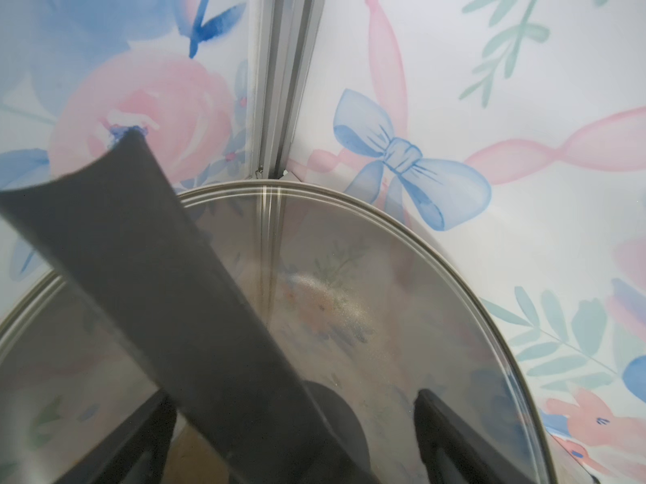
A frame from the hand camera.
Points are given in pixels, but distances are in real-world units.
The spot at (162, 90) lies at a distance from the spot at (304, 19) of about 11.7cm.
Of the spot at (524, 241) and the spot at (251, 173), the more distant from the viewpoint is the spot at (251, 173).
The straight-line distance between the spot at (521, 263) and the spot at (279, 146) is 24.7cm.
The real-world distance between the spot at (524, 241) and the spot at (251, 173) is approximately 27.7cm.
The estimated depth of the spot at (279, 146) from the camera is 30.7cm.
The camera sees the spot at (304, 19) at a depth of 20.7cm.
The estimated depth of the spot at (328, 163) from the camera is 29.3cm.
